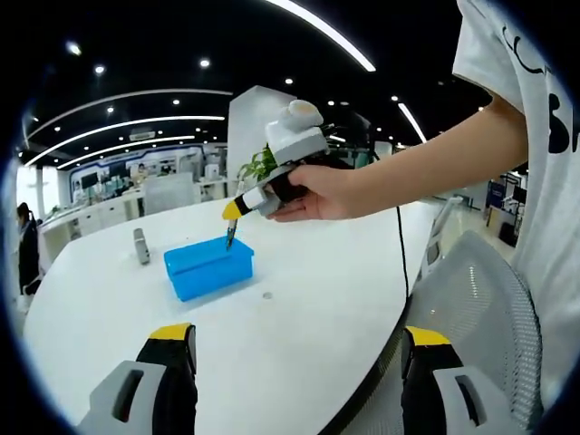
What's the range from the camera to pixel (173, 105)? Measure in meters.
Looks like 2.770 m.

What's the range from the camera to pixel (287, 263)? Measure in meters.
Looks like 0.433 m.

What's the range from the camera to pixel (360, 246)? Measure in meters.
Looks like 0.523 m.

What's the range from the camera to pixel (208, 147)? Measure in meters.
Looks like 4.725 m.

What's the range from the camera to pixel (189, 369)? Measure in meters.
Looks like 0.064 m.

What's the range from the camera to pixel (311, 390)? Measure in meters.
Looks like 0.160 m.

